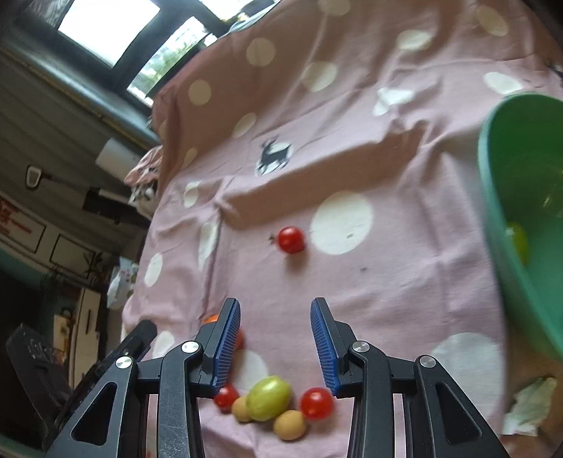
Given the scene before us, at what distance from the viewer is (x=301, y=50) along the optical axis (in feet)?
1.174

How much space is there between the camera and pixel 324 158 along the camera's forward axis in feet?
0.767

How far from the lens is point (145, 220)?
4.148 feet

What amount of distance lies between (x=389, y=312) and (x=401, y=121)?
0.179m

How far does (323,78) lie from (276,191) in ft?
0.813

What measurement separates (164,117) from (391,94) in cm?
54.8

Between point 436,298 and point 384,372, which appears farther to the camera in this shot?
point 436,298

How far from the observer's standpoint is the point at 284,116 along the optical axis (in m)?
0.375

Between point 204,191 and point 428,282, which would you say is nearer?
point 428,282

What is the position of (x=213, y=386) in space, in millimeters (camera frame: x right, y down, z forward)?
(-23, 52, 61)

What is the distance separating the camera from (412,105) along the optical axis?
0.206 metres

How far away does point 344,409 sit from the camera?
133 mm

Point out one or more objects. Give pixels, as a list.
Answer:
- green bowl (517, 227)

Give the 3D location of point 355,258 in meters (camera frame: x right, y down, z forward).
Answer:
(0.066, 0.025, 0.197)

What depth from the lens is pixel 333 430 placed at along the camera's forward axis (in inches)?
4.93

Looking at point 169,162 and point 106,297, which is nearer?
point 169,162

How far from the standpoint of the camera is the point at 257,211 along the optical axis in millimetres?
288

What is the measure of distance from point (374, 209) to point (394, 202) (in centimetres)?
2.2
